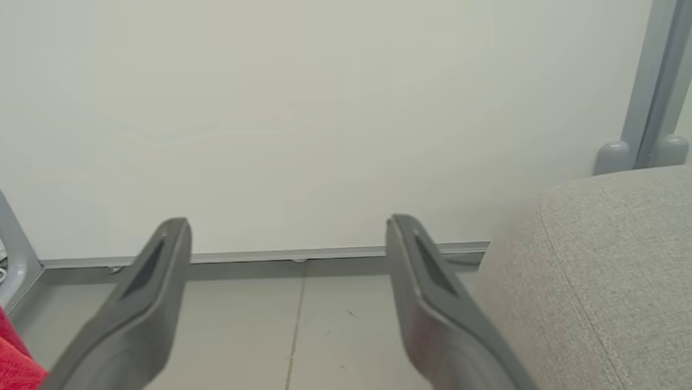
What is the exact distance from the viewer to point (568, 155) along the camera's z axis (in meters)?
0.722

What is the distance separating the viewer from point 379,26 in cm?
61.2

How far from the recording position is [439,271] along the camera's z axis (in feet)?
0.316

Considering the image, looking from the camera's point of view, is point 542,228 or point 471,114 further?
point 471,114

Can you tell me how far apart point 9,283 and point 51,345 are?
5.18 inches

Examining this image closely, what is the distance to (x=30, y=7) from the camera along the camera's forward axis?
1.894 feet

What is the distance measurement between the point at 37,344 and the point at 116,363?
2.848ft

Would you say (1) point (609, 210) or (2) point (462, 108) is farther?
(2) point (462, 108)

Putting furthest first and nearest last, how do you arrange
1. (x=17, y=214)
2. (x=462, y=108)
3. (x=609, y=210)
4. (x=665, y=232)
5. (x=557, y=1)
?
(x=17, y=214) → (x=462, y=108) → (x=557, y=1) → (x=609, y=210) → (x=665, y=232)

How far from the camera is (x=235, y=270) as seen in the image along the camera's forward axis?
894 millimetres

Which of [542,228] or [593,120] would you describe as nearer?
[542,228]

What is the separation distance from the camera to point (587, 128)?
2.297 feet

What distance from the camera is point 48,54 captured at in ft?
2.012

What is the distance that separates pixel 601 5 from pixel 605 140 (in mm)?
190

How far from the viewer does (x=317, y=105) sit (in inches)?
26.31

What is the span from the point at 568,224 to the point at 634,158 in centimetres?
40.6

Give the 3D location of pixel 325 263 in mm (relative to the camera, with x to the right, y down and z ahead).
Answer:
(-39, 127, 903)

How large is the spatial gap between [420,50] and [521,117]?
6.83 inches

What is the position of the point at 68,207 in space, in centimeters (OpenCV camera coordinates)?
(-46.5, 2.2, 75.7)

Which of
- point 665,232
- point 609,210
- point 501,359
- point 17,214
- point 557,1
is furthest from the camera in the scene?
point 17,214

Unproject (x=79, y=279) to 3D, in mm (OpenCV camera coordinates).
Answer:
(-520, 167, 886)

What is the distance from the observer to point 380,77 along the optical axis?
64.9cm

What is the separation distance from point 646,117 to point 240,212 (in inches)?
23.27
